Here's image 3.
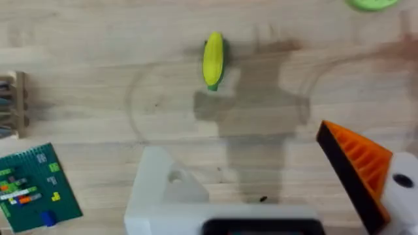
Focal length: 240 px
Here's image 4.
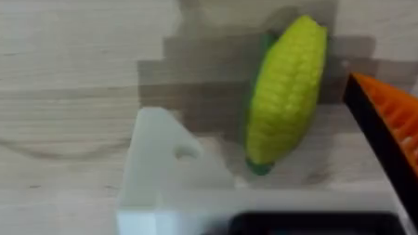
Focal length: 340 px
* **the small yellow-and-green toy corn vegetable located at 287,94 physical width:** 33 millimetres.
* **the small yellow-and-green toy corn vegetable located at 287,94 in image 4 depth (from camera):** 164 millimetres.
